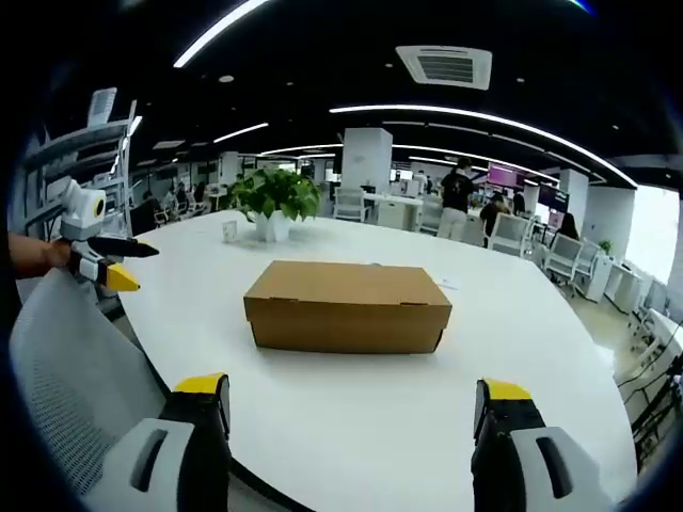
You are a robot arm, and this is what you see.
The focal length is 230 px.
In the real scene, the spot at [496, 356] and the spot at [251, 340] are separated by 425 millimetres, point to point.
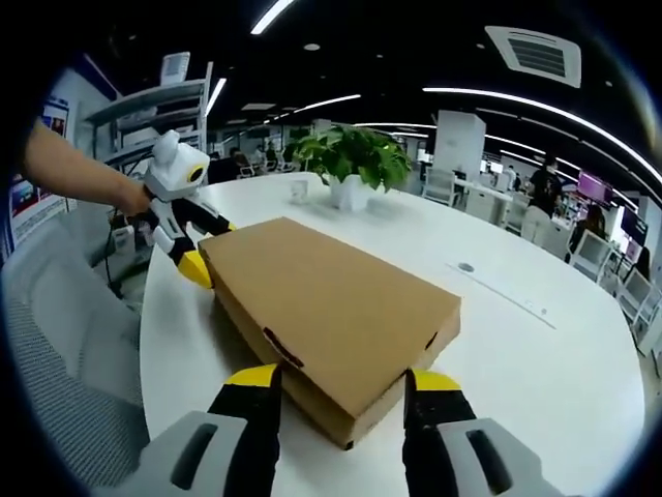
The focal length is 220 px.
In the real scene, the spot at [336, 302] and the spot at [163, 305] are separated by 311 millimetres, point to point.
